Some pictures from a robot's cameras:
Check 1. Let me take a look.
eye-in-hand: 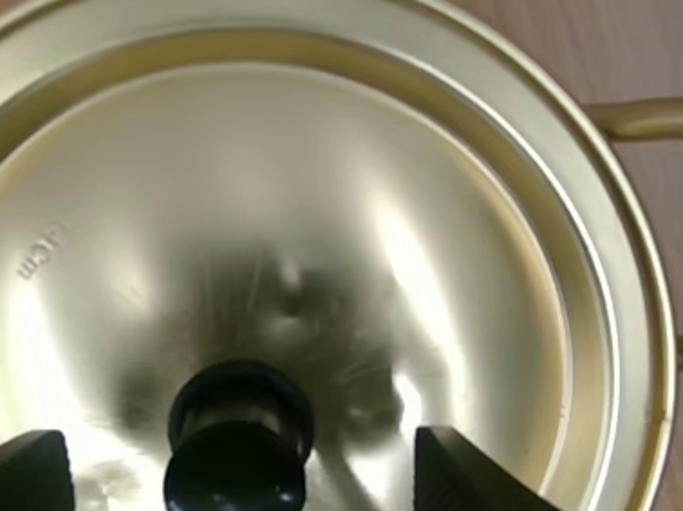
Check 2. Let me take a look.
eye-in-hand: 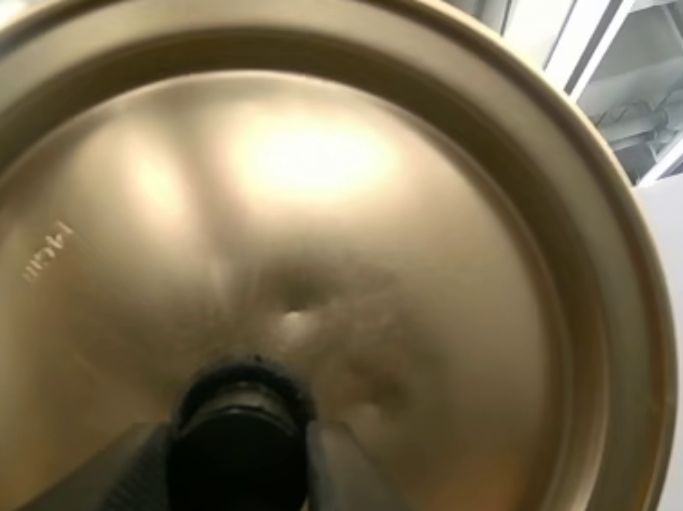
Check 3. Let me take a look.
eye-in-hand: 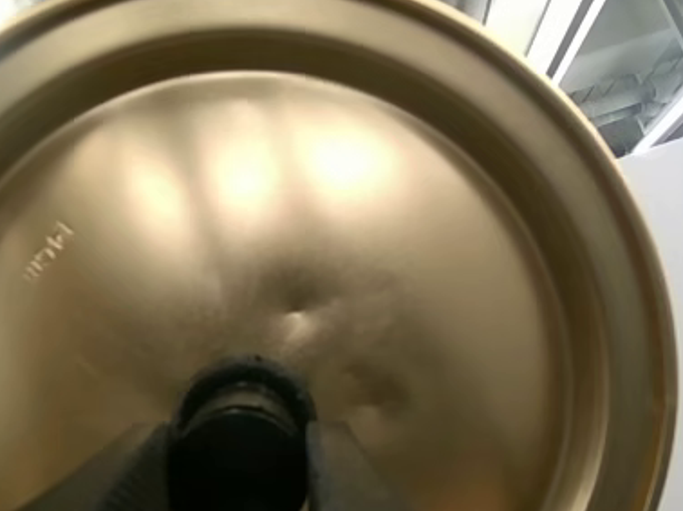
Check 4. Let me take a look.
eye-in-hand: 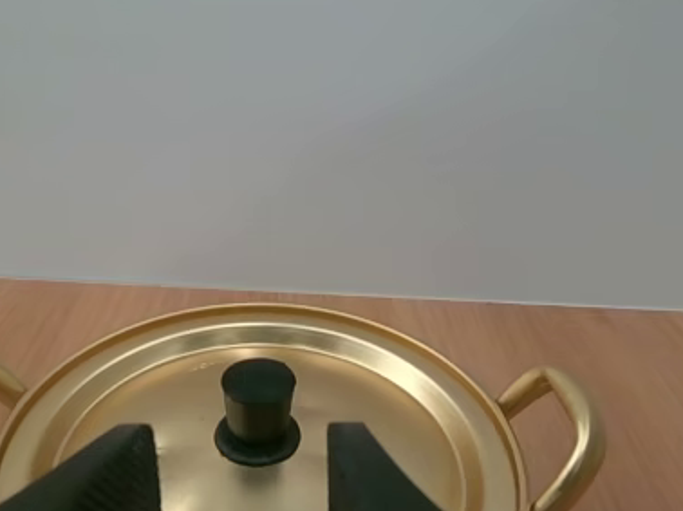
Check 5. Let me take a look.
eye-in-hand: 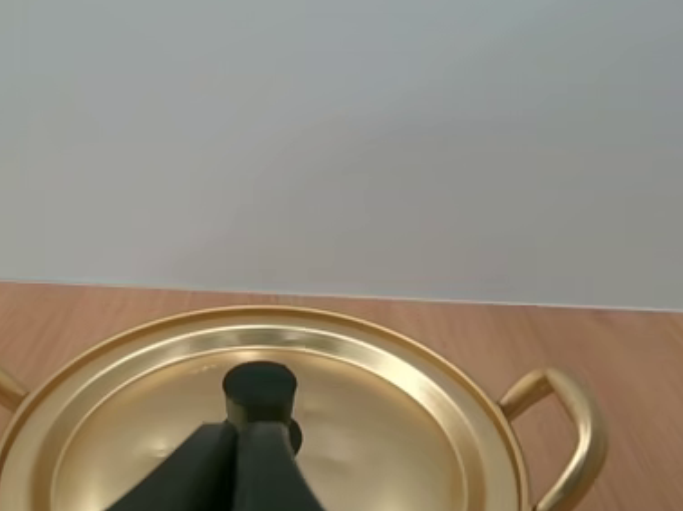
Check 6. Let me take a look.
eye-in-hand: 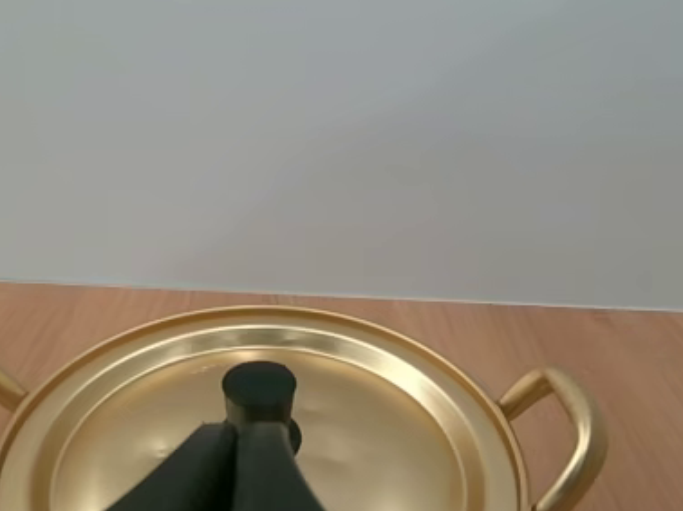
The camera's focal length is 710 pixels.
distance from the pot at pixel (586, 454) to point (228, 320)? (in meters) about 0.138 metres
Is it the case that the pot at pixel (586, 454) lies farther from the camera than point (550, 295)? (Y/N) N
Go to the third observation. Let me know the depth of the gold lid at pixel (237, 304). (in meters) about 0.156 metres
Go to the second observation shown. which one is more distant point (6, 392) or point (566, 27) point (566, 27)
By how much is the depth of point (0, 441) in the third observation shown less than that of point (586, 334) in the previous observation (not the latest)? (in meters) 0.274 metres
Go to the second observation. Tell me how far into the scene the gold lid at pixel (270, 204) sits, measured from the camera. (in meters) about 0.156 metres
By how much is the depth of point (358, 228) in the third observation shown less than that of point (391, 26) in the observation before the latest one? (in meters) 0.213 metres
